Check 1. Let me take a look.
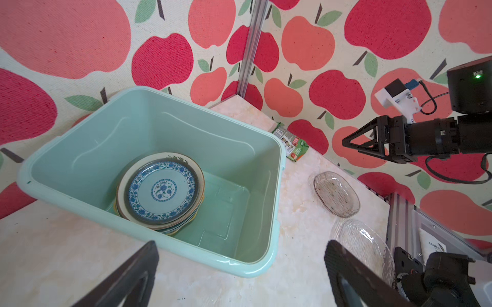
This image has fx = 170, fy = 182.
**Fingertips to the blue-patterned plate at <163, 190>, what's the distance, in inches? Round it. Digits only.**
14

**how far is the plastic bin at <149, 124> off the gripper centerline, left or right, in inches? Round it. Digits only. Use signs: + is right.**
-9

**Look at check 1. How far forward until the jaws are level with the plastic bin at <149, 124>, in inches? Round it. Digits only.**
14

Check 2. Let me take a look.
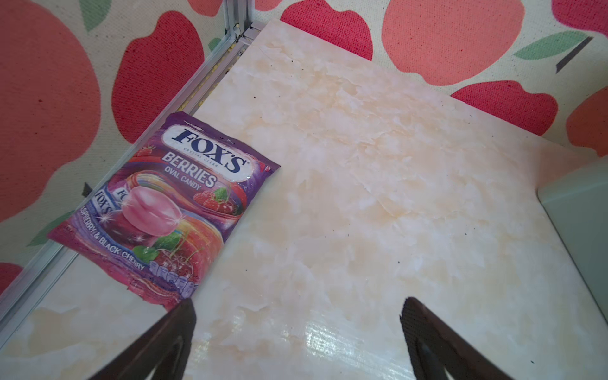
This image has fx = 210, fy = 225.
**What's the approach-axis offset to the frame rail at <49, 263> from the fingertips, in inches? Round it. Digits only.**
3

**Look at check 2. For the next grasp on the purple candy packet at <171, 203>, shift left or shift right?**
left

